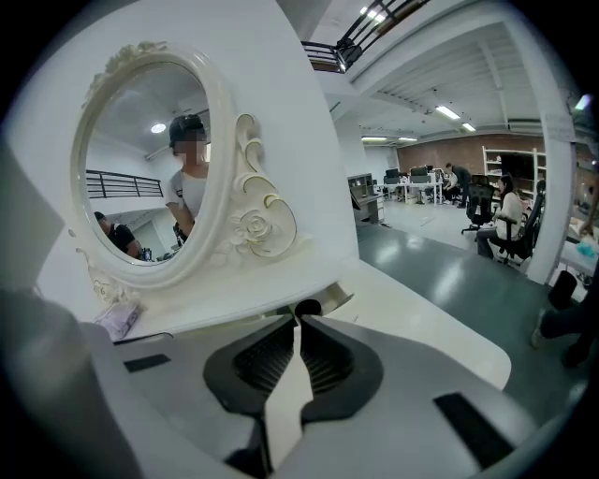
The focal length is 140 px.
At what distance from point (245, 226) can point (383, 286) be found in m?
0.318

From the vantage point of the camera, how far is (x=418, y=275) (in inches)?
50.38

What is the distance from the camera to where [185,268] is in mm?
255

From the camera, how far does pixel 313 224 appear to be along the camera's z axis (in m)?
0.350

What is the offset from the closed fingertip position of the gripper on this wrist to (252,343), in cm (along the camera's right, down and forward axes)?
(-1.8, 0.0, -4.2)

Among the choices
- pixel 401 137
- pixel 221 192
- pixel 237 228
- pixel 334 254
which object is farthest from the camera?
pixel 401 137

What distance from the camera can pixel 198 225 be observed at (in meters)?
0.242

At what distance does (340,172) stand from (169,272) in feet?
1.590

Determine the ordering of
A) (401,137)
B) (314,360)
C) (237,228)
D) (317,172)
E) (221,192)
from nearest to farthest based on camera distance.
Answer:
1. (314,360)
2. (221,192)
3. (237,228)
4. (317,172)
5. (401,137)

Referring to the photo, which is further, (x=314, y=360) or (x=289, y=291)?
(x=289, y=291)

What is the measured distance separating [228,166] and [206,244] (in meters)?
0.161

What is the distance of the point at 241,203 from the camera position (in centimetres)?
26.6

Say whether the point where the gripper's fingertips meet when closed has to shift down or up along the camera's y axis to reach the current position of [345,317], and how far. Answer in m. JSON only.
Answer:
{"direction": "down", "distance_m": 0.048}

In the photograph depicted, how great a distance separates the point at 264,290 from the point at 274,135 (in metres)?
0.322

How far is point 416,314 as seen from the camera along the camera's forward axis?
0.627 feet

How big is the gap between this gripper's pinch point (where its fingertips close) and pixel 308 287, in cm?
10.9

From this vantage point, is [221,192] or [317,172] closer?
[221,192]

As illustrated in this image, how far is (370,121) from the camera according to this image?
280.5 cm

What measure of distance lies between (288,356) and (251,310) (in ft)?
0.413

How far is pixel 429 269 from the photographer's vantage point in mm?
1290

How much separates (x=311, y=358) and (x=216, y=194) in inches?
11.28

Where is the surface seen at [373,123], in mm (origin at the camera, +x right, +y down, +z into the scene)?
(2039, -3322, 2908)

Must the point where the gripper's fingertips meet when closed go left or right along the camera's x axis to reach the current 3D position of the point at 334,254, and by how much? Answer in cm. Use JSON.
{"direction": "right", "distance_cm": 10.8}

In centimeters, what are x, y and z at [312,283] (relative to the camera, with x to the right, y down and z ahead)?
(2.0, 6.1, 22.2)

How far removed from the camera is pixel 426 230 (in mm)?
2123

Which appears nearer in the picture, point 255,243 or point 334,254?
point 255,243

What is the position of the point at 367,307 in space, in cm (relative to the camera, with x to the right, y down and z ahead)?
(13.1, 12.1, 24.6)
